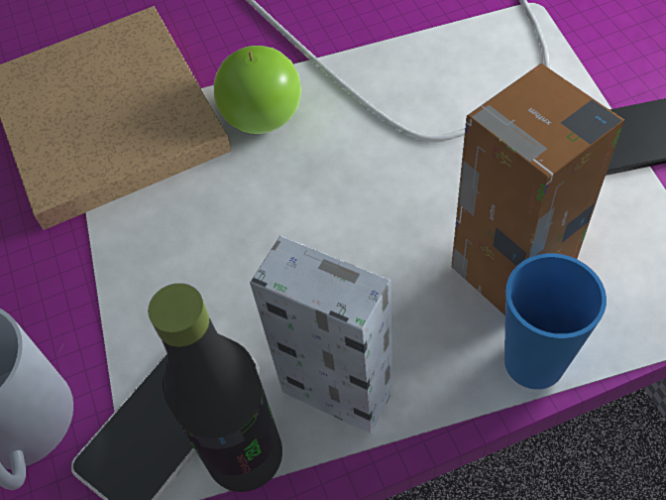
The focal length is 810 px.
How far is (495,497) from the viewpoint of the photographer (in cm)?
146.2

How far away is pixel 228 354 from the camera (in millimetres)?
482

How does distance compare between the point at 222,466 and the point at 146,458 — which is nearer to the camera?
the point at 222,466

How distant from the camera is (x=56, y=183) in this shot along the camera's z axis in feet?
2.474

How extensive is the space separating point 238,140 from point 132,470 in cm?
33.7

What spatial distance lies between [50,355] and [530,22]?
22.85 inches

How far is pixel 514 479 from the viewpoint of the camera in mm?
1478

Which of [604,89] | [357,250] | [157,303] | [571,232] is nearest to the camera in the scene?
[157,303]

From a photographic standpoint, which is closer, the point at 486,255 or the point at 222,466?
the point at 222,466

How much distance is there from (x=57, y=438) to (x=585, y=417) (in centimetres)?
113.9

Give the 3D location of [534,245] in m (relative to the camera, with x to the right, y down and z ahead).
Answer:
(0.143, -0.003, 0.580)

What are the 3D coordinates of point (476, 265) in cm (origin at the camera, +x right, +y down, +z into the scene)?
(11.6, 1.2, 66.4)

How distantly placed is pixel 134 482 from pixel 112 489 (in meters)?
0.017

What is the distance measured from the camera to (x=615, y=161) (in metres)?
0.744

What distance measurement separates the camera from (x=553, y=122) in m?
0.535

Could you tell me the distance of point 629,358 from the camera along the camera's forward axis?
64.8cm

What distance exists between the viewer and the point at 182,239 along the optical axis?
2.428 feet

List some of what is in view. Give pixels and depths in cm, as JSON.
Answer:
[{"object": "box", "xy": [327, 331], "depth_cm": 51.0}, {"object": "bottle", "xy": [215, 392], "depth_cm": 48.0}]
